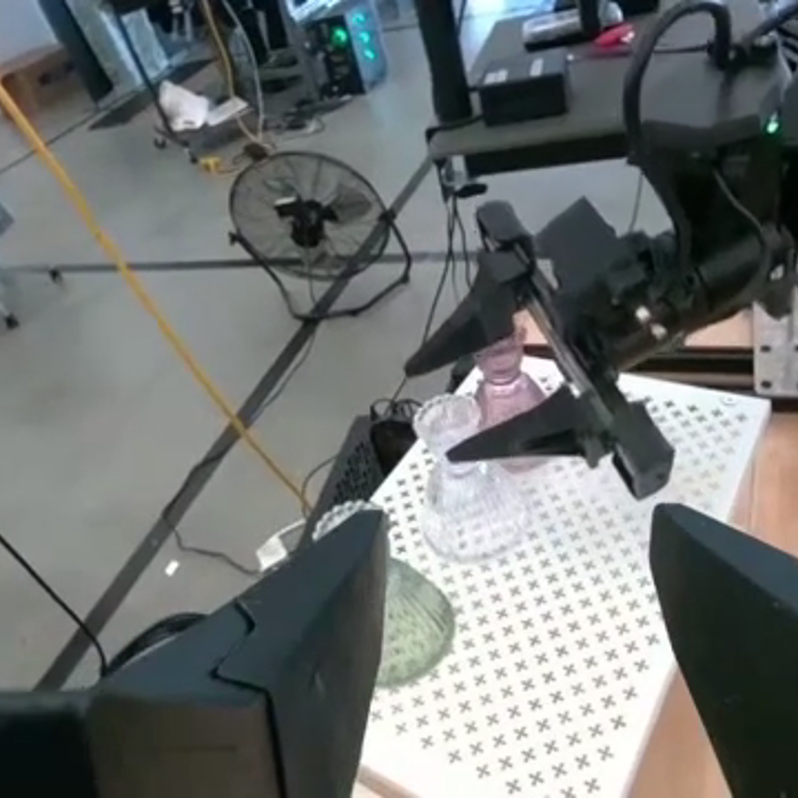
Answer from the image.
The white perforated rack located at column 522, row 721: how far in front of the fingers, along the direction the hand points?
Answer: roughly 17.9 centimetres
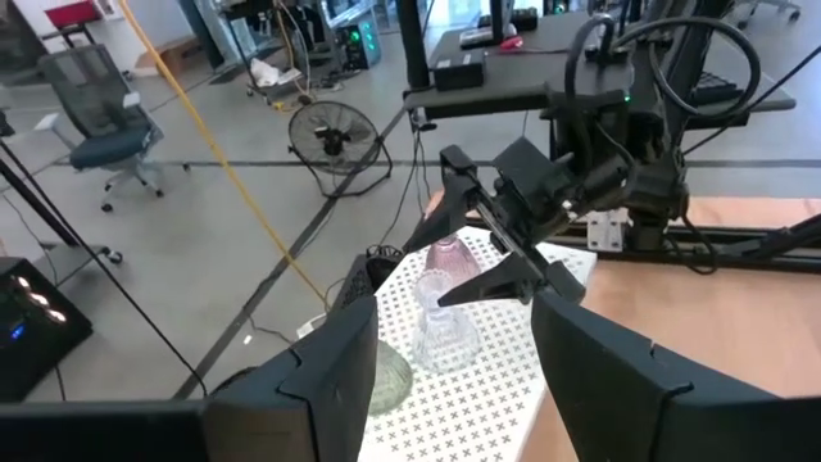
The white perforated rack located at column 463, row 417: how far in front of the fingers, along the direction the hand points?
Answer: roughly 18.7 centimetres
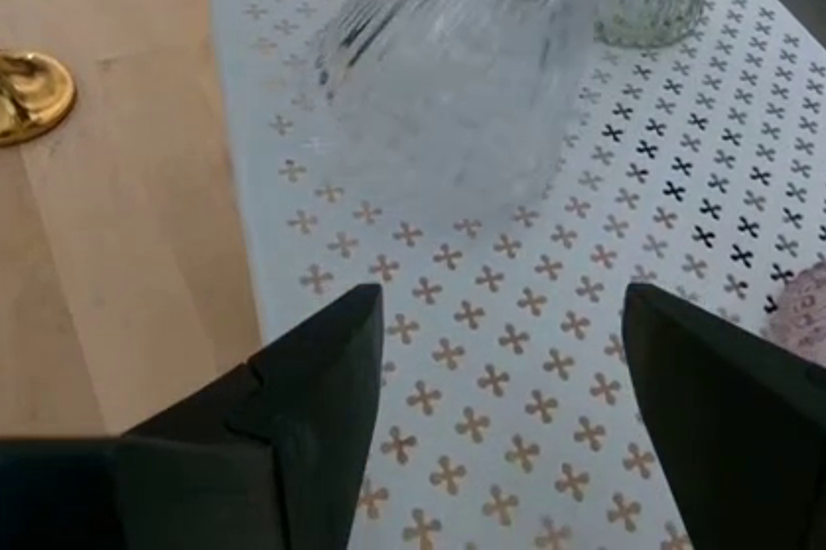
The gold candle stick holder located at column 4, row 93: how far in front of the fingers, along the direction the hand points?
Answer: roughly 23.1 centimetres
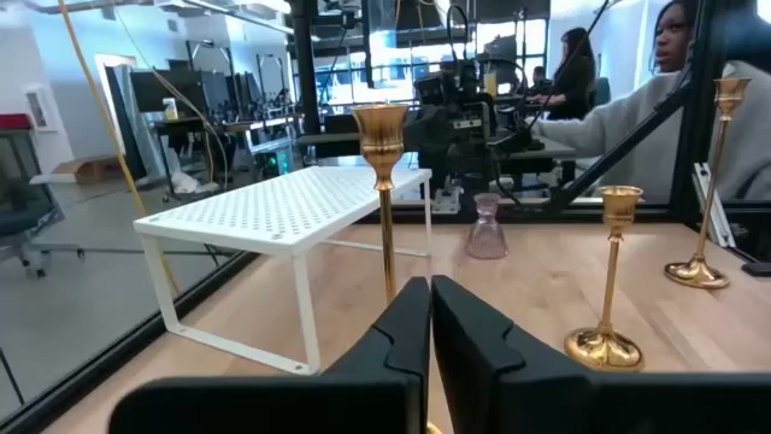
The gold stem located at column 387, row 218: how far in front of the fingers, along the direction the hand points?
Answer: roughly 10.8 centimetres
